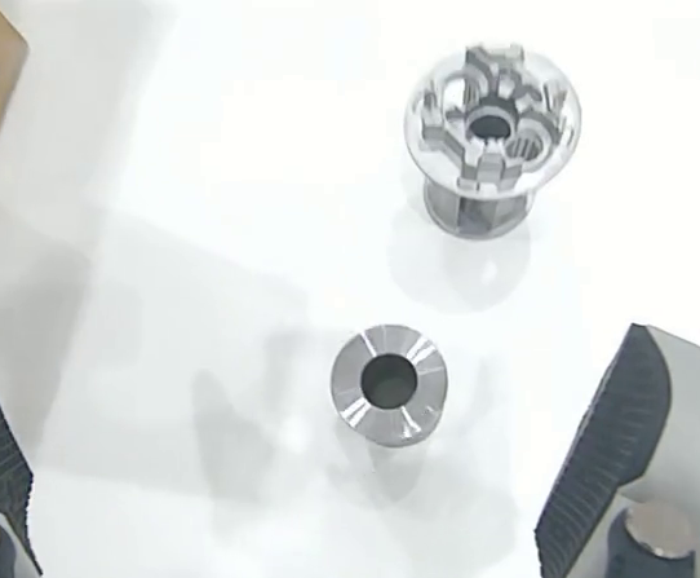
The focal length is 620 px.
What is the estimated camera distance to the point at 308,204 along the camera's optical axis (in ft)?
0.896

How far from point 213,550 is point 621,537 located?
203 mm

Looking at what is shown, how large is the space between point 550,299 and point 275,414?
0.393 feet

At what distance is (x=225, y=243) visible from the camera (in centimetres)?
27.4

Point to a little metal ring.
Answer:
(389, 385)

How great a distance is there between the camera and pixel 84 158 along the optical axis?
29.4 cm

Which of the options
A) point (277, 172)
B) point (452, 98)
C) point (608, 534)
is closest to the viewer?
point (608, 534)

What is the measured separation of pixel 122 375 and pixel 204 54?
15.5 centimetres

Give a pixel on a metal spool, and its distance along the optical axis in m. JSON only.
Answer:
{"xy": [491, 133], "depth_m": 0.216}

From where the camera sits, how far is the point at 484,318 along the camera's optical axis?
252mm

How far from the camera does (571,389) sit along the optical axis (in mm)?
240

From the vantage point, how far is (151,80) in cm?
29.9

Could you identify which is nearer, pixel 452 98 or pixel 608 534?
pixel 608 534

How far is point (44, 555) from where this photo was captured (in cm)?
25.0

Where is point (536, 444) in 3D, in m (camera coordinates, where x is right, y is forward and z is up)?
(0.071, 0.237, -0.060)

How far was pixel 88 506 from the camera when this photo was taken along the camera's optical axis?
25.3 cm

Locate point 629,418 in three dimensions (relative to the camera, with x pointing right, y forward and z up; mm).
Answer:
(40, 90, -19)

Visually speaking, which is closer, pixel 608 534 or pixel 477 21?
pixel 608 534

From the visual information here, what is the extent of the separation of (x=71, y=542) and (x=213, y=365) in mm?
92
